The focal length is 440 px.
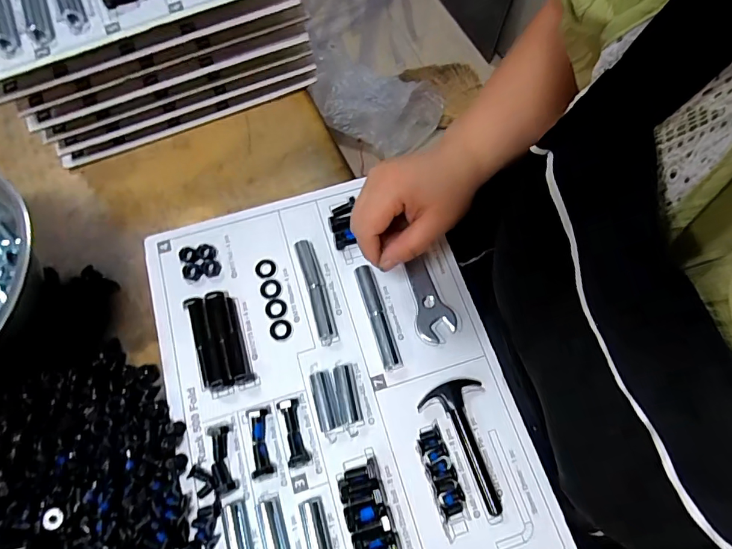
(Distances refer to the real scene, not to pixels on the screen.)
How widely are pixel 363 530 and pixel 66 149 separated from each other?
457 millimetres

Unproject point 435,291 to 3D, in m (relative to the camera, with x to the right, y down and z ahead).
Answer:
(0.065, 0.016, 0.407)

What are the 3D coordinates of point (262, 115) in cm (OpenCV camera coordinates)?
(-11.5, -17.8, 50.0)

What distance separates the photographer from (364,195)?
0.332 m

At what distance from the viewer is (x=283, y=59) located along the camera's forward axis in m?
0.468

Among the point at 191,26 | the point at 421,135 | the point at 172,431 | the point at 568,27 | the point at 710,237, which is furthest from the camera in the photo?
the point at 421,135

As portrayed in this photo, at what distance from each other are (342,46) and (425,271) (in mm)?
1336

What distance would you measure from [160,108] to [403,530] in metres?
0.457

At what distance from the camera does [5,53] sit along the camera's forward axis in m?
0.375

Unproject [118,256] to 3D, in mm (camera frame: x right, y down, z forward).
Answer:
(-243, -17, 442)

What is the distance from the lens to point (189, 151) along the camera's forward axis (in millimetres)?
486

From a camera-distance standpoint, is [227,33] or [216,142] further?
[216,142]

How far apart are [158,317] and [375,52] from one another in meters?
1.361

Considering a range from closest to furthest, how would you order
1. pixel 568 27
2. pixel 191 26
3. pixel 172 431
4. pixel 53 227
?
pixel 568 27 → pixel 172 431 → pixel 191 26 → pixel 53 227

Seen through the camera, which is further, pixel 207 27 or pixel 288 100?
pixel 288 100

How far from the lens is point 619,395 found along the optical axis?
210mm

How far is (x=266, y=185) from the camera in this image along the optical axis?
0.461 meters

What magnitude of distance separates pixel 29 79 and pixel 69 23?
0.059 metres

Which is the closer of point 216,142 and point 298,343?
point 298,343

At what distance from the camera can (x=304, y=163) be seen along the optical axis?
0.471 meters

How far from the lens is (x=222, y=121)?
19.42 inches

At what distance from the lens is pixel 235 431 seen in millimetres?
373

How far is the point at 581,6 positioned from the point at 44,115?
0.455 meters
